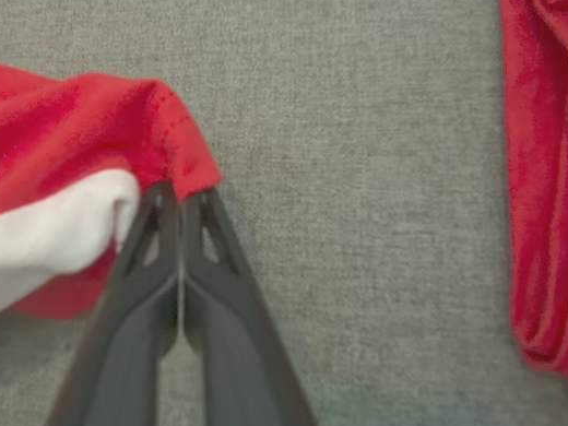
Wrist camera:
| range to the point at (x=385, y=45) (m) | 0.14 |
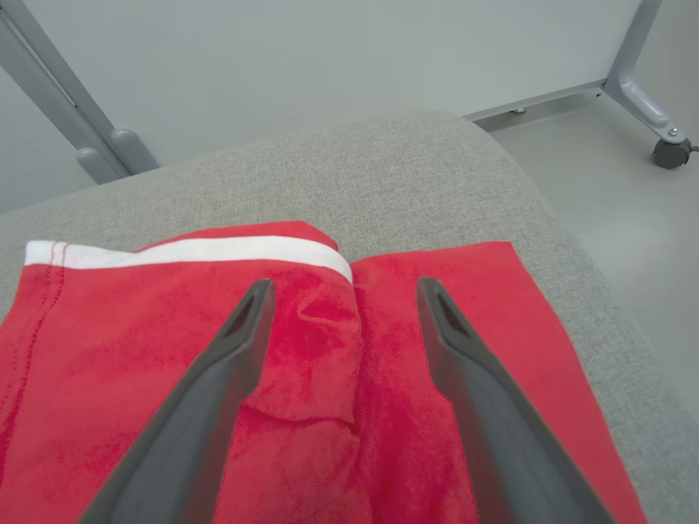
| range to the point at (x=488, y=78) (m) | 0.68 |
